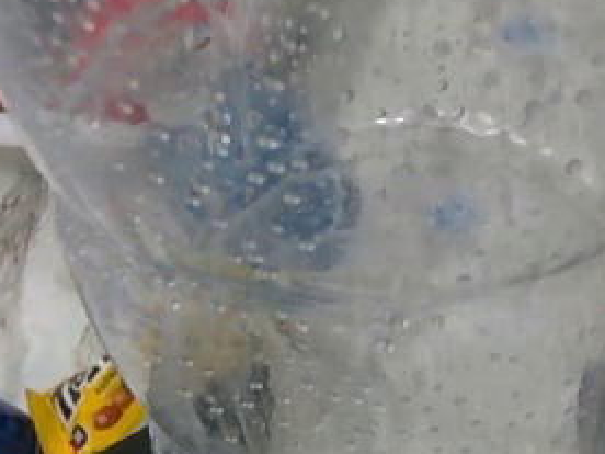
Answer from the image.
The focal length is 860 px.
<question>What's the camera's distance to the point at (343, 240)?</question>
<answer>That's 4.8cm.</answer>
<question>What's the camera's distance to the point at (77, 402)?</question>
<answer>That's 44.2cm.</answer>
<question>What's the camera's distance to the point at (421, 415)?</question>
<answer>That's 5.0cm.</answer>
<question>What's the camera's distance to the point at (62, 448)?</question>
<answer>That's 44.4cm.</answer>
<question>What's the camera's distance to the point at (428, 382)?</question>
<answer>That's 4.9cm.</answer>
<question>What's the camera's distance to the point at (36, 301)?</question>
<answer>That's 52.4cm.</answer>
